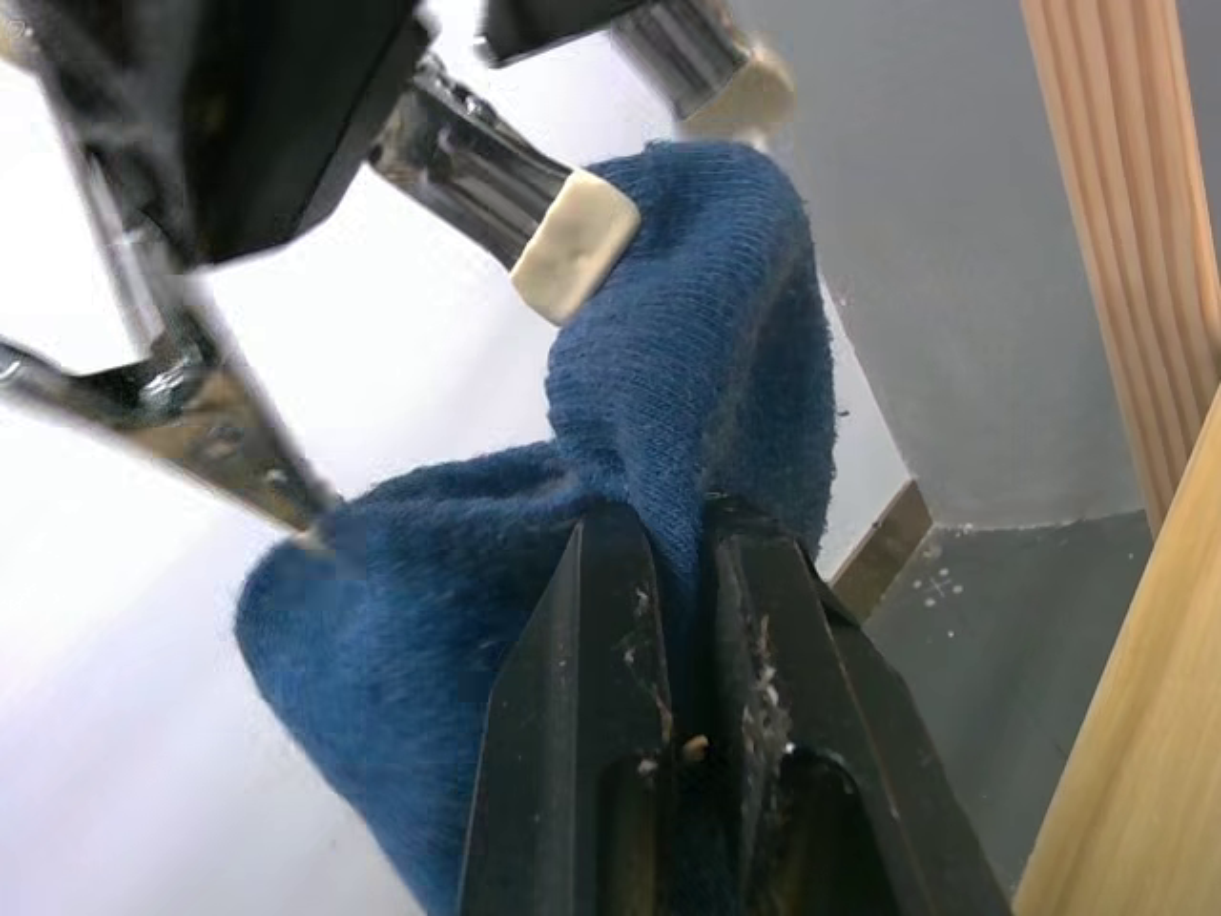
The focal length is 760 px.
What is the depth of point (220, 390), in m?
0.085
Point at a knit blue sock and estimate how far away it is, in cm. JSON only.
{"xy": [695, 363], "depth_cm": 8.9}
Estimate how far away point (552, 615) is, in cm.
7.7
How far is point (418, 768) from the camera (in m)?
0.086
